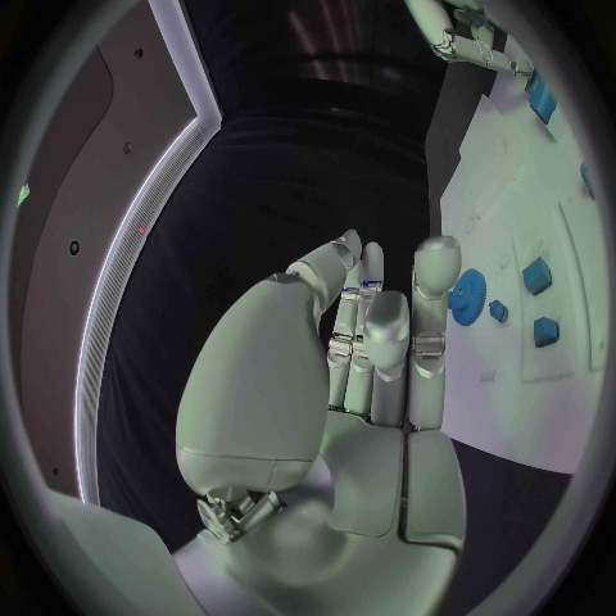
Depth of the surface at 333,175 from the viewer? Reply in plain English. The z-distance from the camera to the surface at 333,175 is 78.5cm.
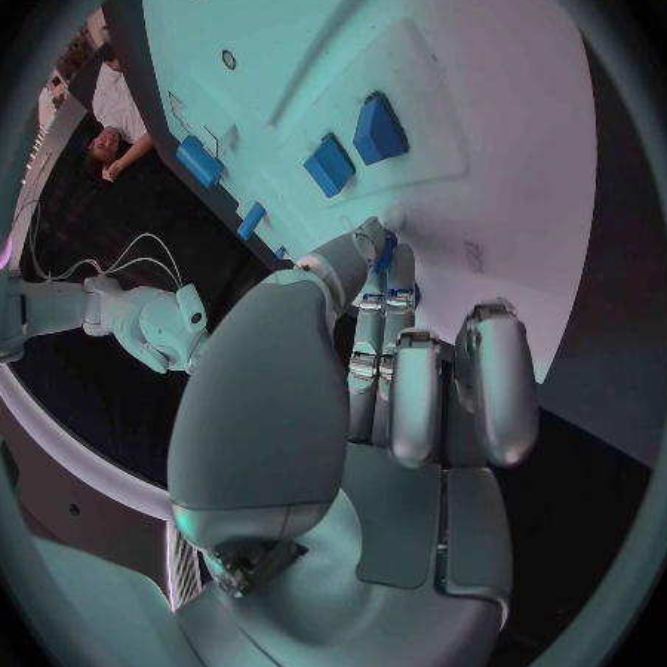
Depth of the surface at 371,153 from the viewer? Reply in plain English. The z-distance from the camera to the surface at 371,153 is 6.3cm.
